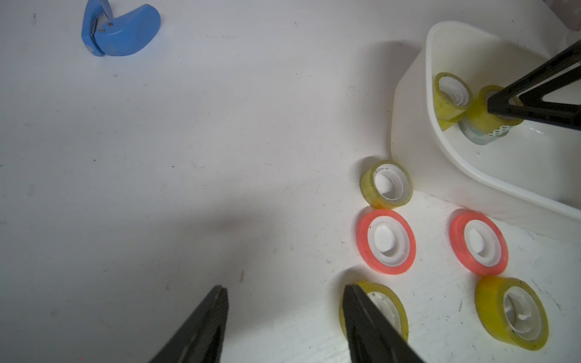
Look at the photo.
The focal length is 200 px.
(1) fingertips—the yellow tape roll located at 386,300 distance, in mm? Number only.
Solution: 101
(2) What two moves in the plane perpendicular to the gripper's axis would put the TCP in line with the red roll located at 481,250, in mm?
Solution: right by 187, down by 59
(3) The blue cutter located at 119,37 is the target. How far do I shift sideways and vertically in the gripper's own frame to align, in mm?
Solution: left by 151, up by 111
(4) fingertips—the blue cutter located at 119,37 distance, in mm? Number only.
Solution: 244
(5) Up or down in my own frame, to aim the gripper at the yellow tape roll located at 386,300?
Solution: down
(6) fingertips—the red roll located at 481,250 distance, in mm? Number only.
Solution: 213
